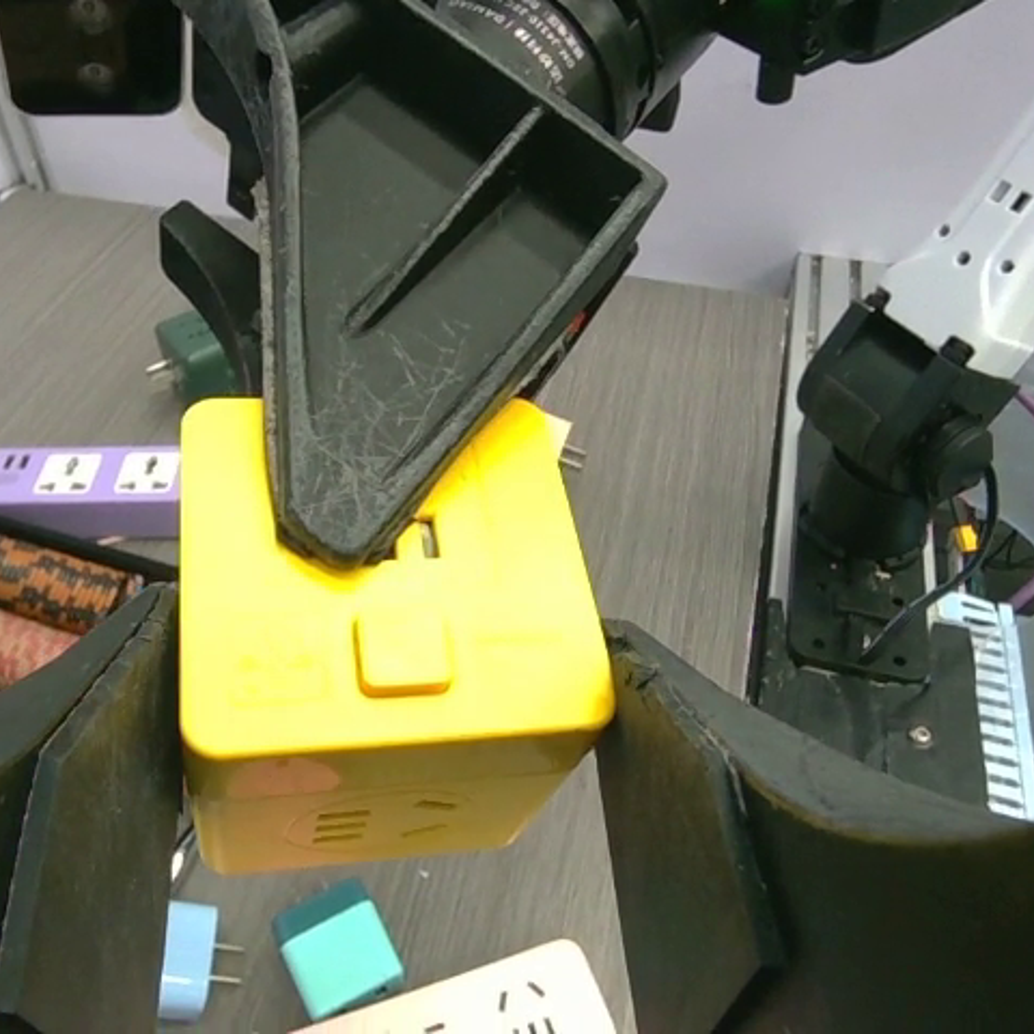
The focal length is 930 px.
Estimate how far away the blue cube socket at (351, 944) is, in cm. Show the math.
Real size: about 4.0 cm
Edge pixels: (291, 972), (384, 930)
Size in pixels = sqrt((384 - 291)^2 + (972 - 930)^2) = 102 px
Distance = focal length * real size / size in pixels = 930 * 4.0 / 102 = 36.5 cm
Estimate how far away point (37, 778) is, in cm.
8.2
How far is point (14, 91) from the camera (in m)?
0.22
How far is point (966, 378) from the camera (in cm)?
41.1
